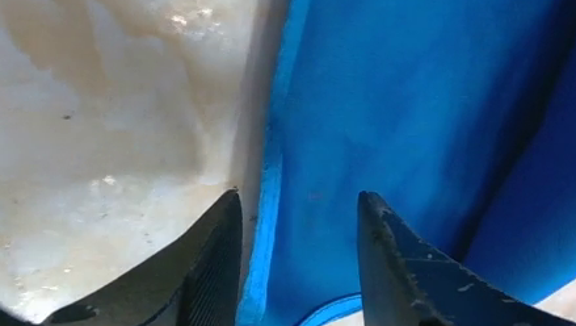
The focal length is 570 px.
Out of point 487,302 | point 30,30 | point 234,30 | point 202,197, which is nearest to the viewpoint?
point 487,302

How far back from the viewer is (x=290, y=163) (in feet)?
0.561

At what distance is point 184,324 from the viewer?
7.0 centimetres

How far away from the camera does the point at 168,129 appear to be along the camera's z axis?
5.74 inches

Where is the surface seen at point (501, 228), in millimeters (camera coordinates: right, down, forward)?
(80, 24, 211)

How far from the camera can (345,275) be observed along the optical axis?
208 millimetres

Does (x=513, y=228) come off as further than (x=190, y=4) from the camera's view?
Yes

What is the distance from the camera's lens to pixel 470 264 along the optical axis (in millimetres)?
226

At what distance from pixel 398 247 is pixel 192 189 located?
0.073 m

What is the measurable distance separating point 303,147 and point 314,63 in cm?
2.7

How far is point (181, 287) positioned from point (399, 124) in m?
0.117

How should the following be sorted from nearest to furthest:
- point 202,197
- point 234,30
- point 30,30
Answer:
point 30,30, point 234,30, point 202,197

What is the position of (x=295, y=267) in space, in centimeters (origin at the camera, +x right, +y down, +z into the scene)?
(0.3, 3.5, 19.5)

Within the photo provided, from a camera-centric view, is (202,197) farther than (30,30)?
Yes

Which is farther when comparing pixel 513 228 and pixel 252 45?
pixel 513 228

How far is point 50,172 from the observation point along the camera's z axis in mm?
135

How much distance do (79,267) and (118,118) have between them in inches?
1.74

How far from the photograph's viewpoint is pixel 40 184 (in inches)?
5.31

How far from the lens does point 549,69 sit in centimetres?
20.5

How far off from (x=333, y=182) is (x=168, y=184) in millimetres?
56

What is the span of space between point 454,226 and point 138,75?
14.4cm

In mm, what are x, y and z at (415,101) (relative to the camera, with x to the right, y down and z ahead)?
(42, -20, 184)

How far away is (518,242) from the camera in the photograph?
20.1 centimetres
